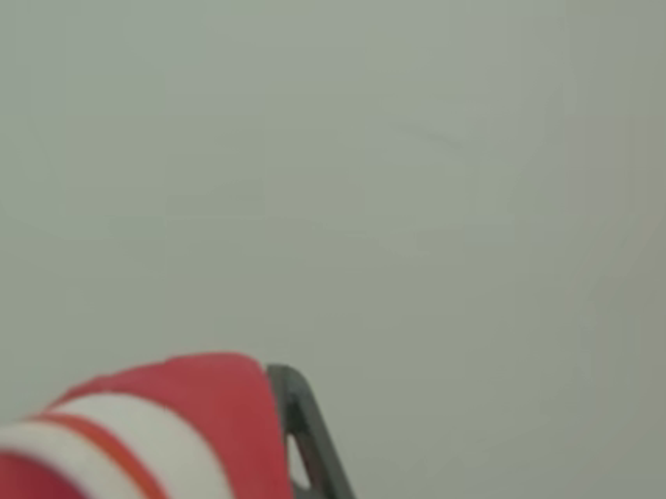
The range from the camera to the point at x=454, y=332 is 17.8in.
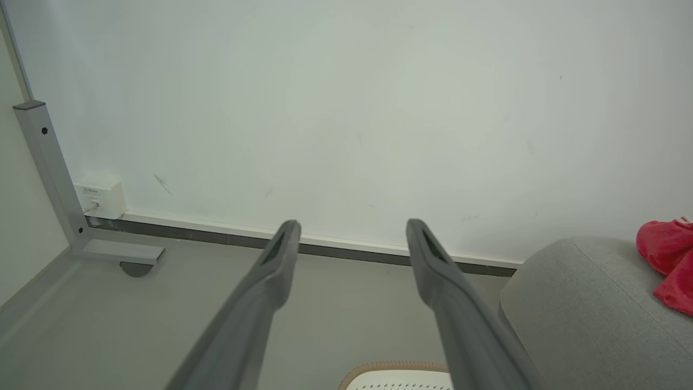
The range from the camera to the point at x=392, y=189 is 27.6in.
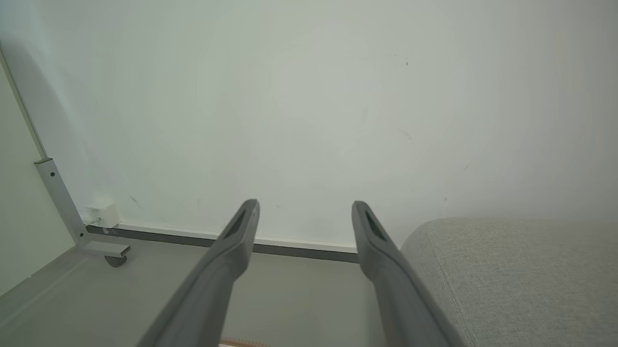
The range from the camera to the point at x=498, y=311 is 9.8in.
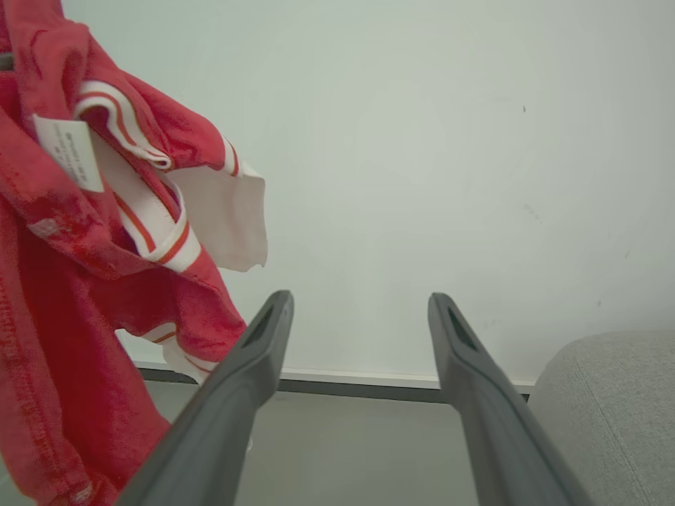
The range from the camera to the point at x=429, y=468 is 23.7in.
